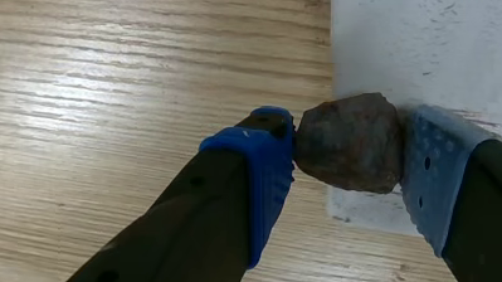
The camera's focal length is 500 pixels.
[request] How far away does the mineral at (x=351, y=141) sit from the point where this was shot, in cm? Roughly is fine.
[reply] ~13 cm
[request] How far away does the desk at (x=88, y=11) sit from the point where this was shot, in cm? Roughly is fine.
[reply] ~13 cm
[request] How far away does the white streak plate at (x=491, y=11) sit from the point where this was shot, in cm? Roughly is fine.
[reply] ~10 cm
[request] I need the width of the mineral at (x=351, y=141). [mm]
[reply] ~30 mm
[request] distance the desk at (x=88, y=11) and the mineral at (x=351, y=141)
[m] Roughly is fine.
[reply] ~0.08 m
